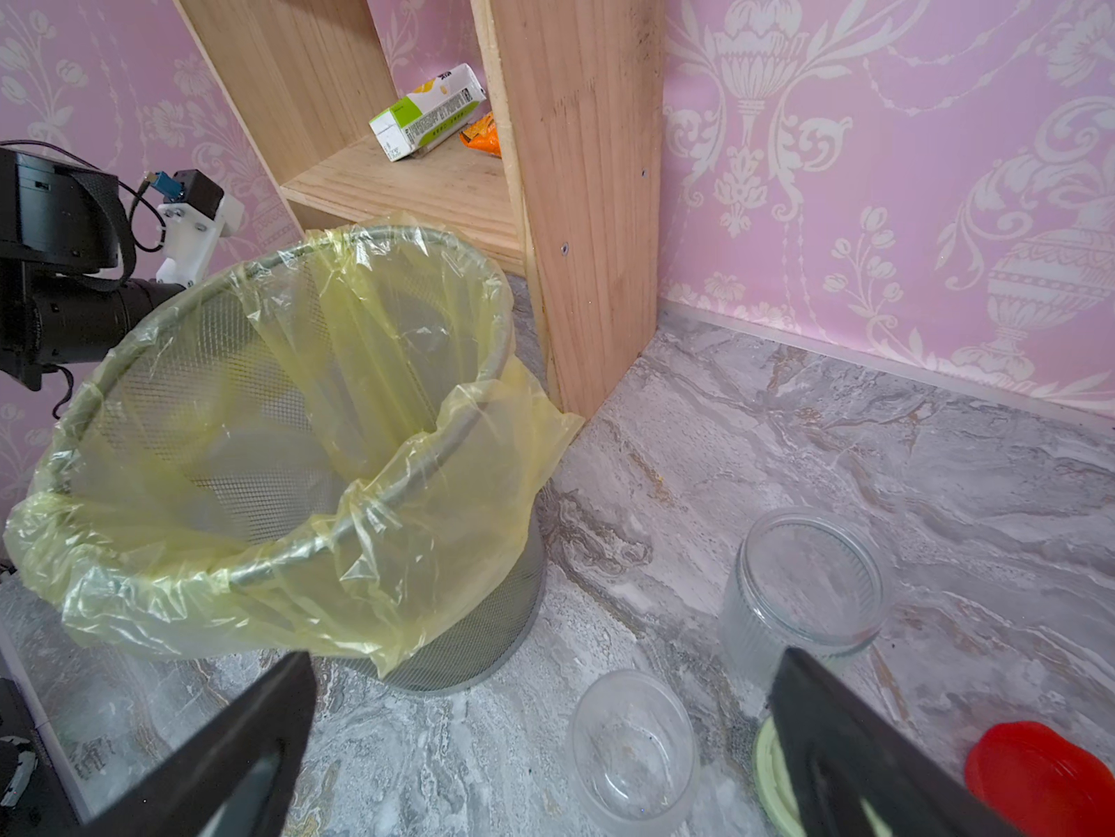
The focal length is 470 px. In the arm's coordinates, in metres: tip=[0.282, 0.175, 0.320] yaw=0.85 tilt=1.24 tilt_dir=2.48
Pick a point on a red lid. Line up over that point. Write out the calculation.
Red lid: pixel (1045, 782)
Where the gripper would land: (600, 819)
Error right in the image ≈ 0.271 m
Error up in the image ≈ 0.021 m
Image right, in the arm's axes = (cos(yaw), sin(yaw)) = (cos(0.85), sin(0.85)) = (0.660, 0.751)
Image up, in the arm's axes = (-sin(yaw), cos(yaw)) = (-0.751, 0.660)
Move = error right × image right + error up × image up = 0.271 × (0.660, 0.751) + 0.021 × (-0.751, 0.660) = (0.163, 0.217) m
New position = tip + move = (0.282, 0.175) + (0.163, 0.217) = (0.445, 0.392) m
Length of the move = √(0.163² + 0.217²) = 0.271 m
Lined up to begin with (within 0.02 m)? 0.271 ≥ 0.02, so no
